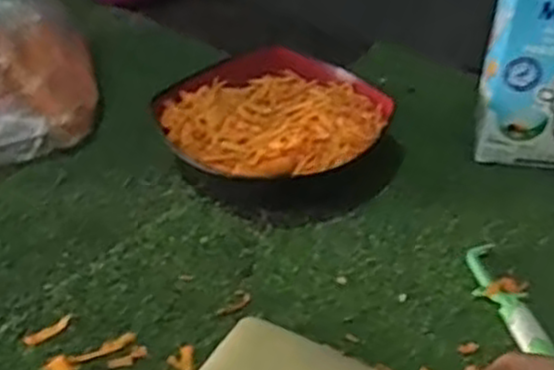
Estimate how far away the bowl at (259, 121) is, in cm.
67.3
